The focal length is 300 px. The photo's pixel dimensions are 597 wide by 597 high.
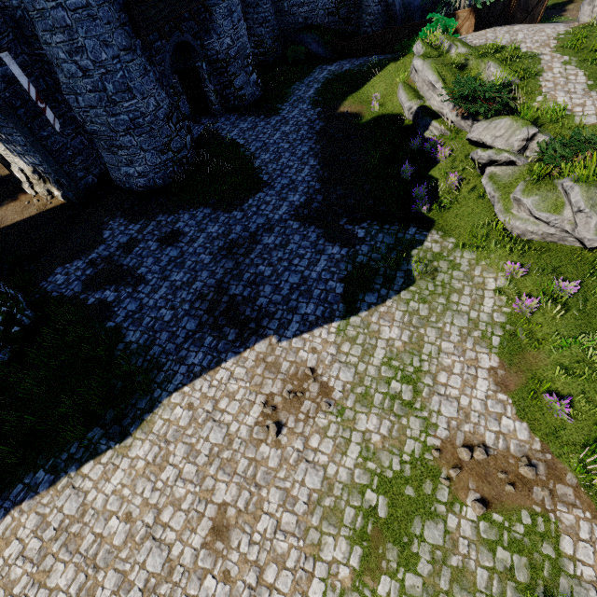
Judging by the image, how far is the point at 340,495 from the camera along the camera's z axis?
7043mm

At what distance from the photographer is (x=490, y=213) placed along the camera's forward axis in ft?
35.3

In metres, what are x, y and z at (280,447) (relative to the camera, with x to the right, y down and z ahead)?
(-0.47, 3.86, 7.74)

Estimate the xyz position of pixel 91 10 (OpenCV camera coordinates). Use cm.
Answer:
(-735, -1024, 1062)

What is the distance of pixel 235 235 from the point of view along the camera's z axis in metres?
12.8

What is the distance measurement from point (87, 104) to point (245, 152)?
7.07 m

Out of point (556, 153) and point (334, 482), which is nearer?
point (334, 482)

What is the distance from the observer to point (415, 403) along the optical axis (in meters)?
8.00

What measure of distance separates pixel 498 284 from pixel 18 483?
1518cm

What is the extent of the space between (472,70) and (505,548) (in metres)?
18.0

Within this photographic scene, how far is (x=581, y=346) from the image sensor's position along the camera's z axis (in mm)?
7953

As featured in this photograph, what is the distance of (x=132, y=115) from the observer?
1291cm

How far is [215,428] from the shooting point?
8.16m

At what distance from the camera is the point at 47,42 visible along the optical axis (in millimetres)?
11273

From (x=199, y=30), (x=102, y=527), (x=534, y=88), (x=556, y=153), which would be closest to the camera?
(x=102, y=527)

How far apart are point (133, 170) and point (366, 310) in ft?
43.6

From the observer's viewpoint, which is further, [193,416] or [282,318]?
[282,318]

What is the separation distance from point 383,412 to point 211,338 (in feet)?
18.9

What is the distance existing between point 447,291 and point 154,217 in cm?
1288

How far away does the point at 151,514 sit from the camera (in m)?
7.22

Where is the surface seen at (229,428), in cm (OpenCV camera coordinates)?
(-186, 354, 812)

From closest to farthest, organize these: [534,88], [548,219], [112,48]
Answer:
[548,219] → [112,48] → [534,88]

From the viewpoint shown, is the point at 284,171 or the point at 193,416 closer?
the point at 193,416
